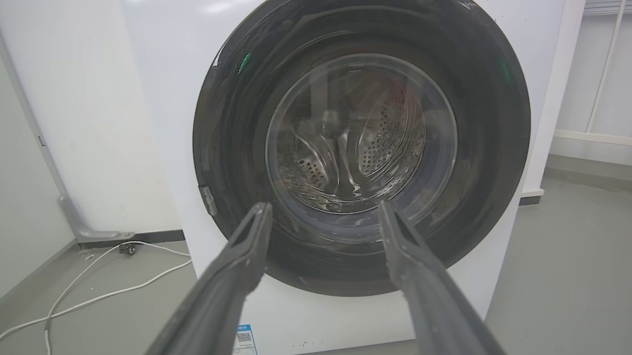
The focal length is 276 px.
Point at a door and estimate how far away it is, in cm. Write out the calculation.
Position in the image: (227, 140)
Edges: (193, 148), (527, 148)
Size in the image = 527 - 193 = 334 px
Actual size: about 48.3 cm
Depth = focal length * actual size / size in the image = 276 * 48.3 / 334 = 39.9 cm
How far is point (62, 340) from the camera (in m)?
0.700
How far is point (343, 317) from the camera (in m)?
0.579
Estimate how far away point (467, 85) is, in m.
0.377
